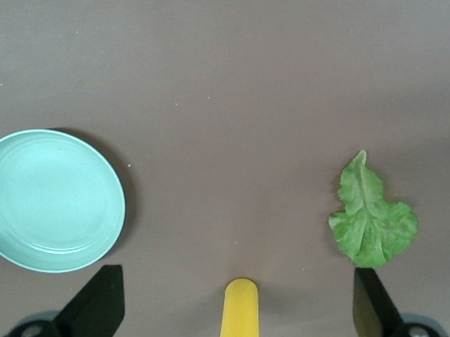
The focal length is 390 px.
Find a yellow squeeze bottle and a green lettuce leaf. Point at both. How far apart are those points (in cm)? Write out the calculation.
Yellow squeeze bottle: pixel (237, 326), depth: about 46.6 cm
Green lettuce leaf: pixel (372, 218), depth: about 54.6 cm
Offset in the image plane: about 21.4 cm
Depth offset = 54.6 - 46.6 = 8.0 cm
Total distance = sqrt(offset in the image plane^2 + depth offset^2) = sqrt(21.4^2 + 8.0^2) = 22.8 cm
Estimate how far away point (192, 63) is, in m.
0.503
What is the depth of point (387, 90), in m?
0.521
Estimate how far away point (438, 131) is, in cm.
53.6
